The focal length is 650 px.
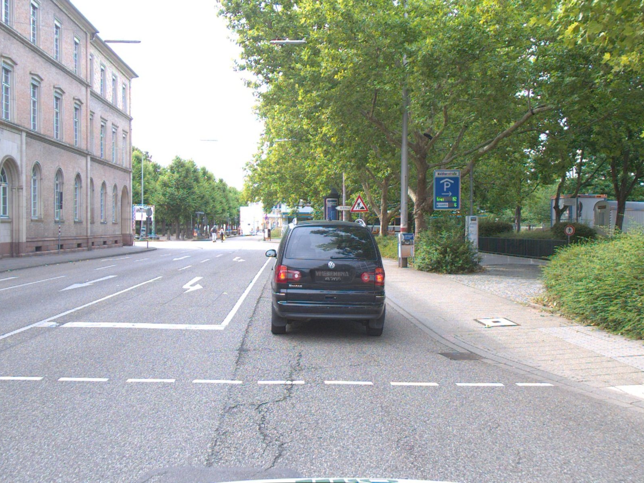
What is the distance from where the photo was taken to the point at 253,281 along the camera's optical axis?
1929 cm

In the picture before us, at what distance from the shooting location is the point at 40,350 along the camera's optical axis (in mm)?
8509

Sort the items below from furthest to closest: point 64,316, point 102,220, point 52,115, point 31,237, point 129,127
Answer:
1. point 129,127
2. point 102,220
3. point 52,115
4. point 31,237
5. point 64,316

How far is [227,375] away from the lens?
7.23 m

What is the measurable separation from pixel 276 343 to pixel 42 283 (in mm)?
11237

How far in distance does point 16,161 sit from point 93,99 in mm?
14239

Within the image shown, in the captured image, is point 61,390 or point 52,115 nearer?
point 61,390

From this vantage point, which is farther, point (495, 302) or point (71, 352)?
point (495, 302)

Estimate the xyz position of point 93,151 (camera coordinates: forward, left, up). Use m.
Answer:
(43.61, 15.41, 5.76)

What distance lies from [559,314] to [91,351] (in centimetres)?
819

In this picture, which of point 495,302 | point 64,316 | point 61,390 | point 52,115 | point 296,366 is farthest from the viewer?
point 52,115

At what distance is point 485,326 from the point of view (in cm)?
1104

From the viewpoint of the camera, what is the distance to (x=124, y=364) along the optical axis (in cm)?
772

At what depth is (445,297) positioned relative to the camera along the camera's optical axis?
15.4 m

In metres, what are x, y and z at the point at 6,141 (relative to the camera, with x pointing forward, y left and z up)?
(29.26, 14.33, 4.33)

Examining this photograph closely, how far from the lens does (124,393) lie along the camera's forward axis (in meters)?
6.37

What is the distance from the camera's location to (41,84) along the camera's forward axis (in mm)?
33595

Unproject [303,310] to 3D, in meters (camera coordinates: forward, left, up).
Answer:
(9.05, 0.25, -0.91)

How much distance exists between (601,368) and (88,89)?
129 ft

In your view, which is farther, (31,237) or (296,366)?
(31,237)

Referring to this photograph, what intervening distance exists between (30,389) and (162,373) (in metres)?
1.39

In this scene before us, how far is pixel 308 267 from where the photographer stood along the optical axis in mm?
9099

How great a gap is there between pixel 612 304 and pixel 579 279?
1127 mm
